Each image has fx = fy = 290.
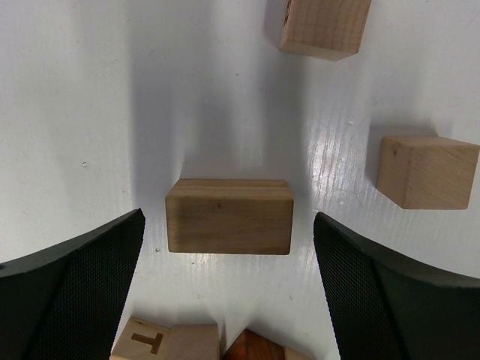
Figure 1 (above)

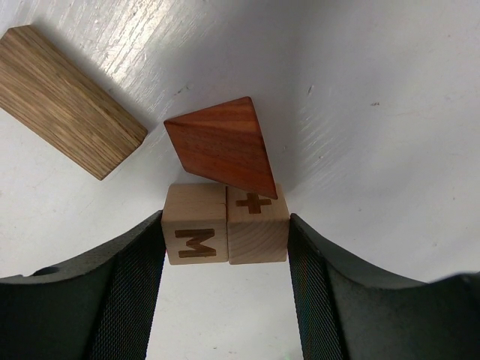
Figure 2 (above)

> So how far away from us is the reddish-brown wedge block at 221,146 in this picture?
around 11.5 cm
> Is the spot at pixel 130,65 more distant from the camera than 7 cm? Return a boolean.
true
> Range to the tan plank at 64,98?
around 11.4 cm
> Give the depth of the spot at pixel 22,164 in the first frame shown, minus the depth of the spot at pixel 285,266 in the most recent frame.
-3.6 cm
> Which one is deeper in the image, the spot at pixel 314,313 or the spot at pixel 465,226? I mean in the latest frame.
the spot at pixel 465,226
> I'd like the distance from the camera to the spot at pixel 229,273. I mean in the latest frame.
around 19.7 cm
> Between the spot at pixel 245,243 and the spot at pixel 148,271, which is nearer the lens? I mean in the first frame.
the spot at pixel 245,243
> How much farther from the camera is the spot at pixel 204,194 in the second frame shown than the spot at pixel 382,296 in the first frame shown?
7.2 cm
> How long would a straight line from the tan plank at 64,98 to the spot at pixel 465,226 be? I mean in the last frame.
around 23.2 cm
